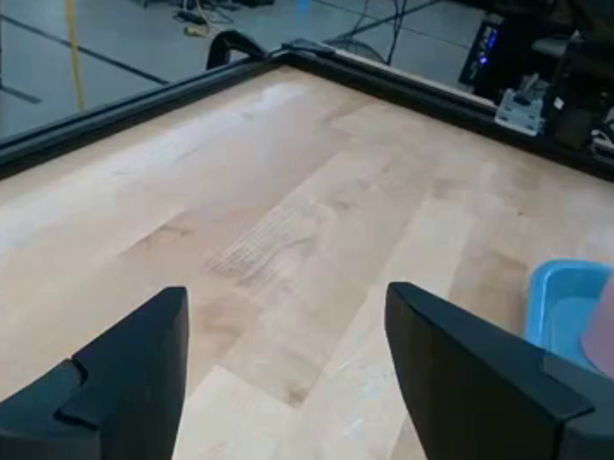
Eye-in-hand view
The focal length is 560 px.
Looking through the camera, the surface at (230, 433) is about 26 cm away.
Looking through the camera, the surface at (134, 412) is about 7 cm away.
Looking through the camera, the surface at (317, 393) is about 30 cm away.
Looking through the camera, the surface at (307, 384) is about 31 cm away.
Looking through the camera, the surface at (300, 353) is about 32 cm away.
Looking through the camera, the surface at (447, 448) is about 9 cm away.
